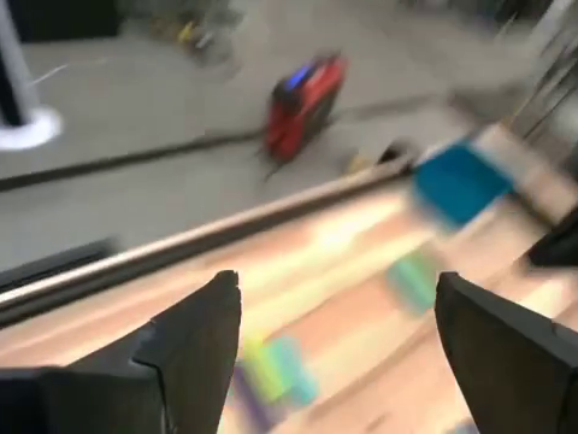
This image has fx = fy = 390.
The point at [40, 248] has a depth from the camera of 140.0 cm.
The point at [348, 271] has a depth from the camera of 54.1 cm.
The point at [195, 97] has a depth from the camera of 218.7 cm.
The point at [571, 75] has a depth from the camera of 106.3 cm.
The point at [284, 54] has a depth from the camera of 273.6 cm.
